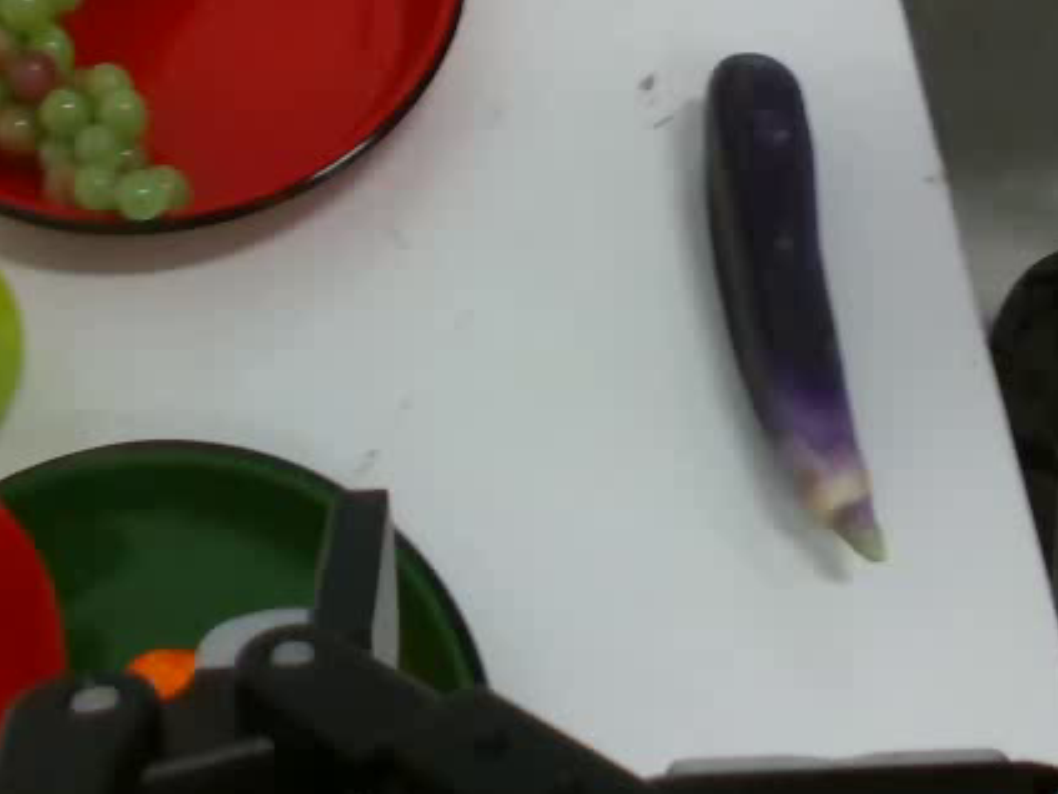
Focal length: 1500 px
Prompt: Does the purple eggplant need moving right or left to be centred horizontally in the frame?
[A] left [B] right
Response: A

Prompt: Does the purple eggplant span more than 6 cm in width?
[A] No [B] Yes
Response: A

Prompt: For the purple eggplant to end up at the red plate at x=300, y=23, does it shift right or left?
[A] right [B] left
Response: B

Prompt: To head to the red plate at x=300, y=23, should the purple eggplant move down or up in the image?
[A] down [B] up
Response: B

